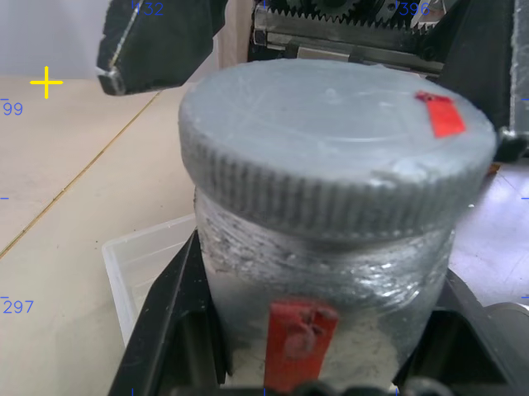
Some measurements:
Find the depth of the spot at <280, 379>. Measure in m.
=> 0.060 m.
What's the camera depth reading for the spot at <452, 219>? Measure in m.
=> 0.052 m.
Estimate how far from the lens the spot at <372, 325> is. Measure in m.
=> 0.055 m.
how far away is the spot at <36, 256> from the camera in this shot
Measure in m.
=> 0.279 m.
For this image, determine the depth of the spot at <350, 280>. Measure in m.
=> 0.052 m.
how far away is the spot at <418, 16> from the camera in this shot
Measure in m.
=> 0.091 m.
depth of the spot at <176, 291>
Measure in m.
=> 0.064 m.
